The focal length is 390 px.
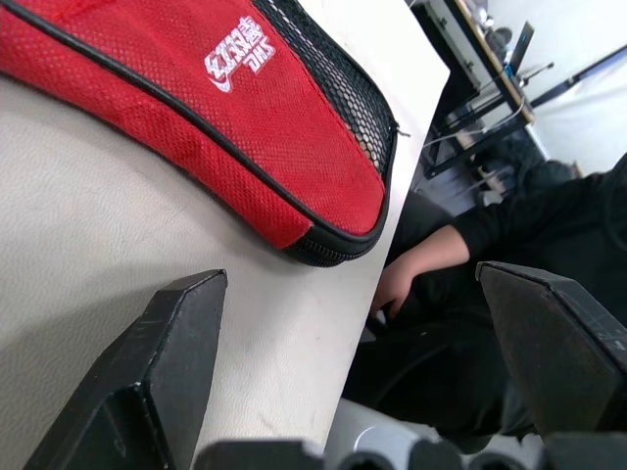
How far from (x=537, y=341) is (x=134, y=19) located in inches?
5.10

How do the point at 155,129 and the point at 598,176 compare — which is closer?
the point at 155,129

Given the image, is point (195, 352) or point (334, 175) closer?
point (195, 352)

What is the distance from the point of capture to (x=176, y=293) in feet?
0.252

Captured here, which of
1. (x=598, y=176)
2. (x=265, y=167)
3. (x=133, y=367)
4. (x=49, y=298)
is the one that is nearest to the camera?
(x=133, y=367)

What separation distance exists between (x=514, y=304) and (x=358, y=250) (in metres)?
0.064

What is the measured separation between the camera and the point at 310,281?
0.151 m

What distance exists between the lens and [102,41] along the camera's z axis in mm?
94

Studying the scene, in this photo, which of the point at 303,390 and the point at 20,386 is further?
the point at 303,390

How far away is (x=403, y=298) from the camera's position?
76.5 centimetres

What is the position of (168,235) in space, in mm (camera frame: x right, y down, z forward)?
(-42, -1, 111)

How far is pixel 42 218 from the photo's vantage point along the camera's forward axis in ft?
0.291

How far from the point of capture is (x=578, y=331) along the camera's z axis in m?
0.066

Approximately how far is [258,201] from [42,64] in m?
0.063

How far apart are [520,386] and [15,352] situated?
10.9cm

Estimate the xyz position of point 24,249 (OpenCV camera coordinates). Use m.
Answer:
(-0.064, 0.003, 0.084)

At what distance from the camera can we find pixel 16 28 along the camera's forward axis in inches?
3.27

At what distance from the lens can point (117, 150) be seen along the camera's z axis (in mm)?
107

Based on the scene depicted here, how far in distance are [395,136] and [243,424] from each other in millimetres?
146

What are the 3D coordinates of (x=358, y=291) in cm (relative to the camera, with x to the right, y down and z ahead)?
(2.1, 2.4, 17.4)

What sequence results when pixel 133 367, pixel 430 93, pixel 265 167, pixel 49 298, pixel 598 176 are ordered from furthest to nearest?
pixel 598 176
pixel 430 93
pixel 265 167
pixel 49 298
pixel 133 367

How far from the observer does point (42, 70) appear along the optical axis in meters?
0.089
